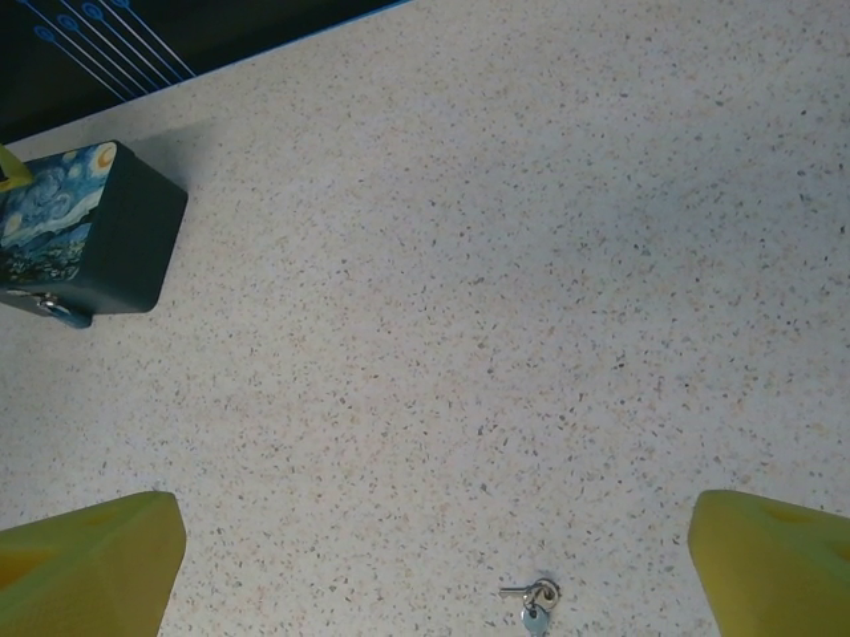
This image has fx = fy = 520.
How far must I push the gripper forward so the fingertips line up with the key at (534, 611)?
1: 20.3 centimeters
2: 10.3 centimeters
2: 10.3 centimeters
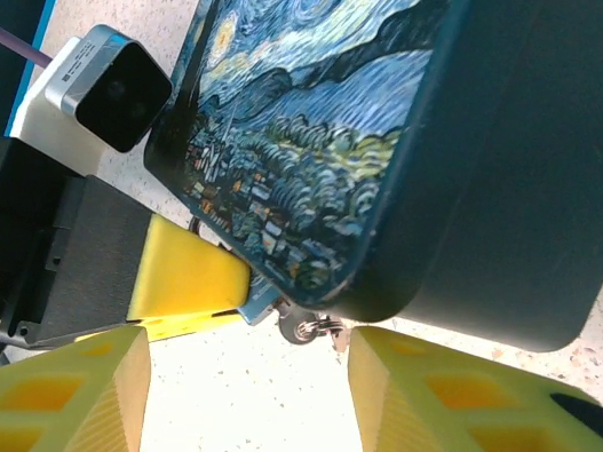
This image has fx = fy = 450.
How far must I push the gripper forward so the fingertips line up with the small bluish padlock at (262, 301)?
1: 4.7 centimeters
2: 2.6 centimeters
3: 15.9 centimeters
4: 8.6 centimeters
1: 4.7 centimeters
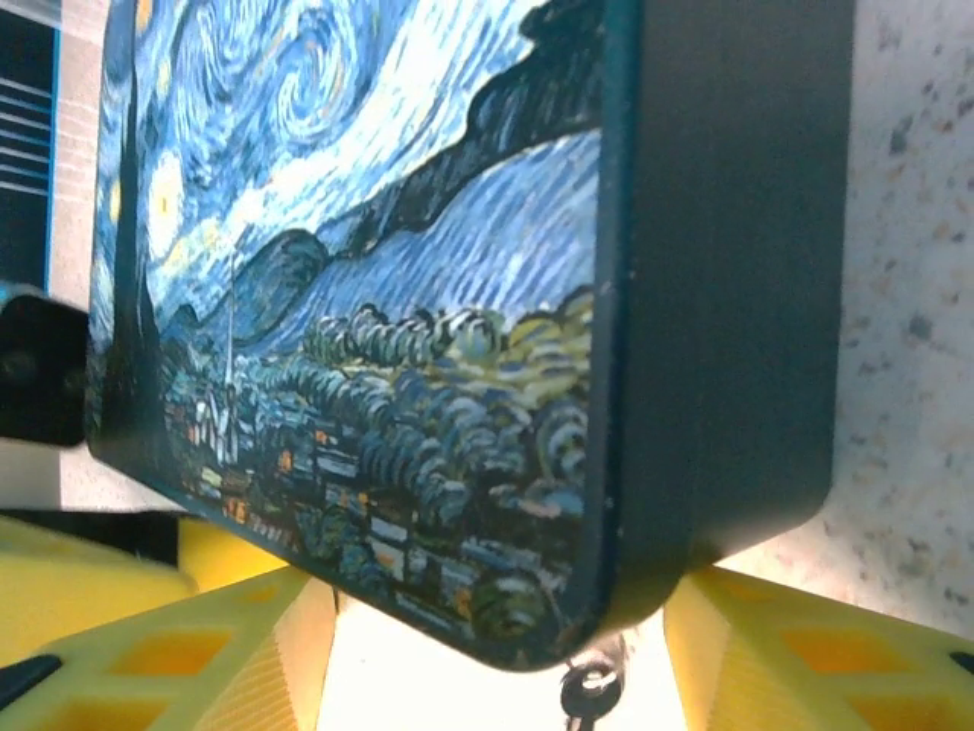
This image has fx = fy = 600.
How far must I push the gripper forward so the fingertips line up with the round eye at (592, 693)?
1.9 centimeters
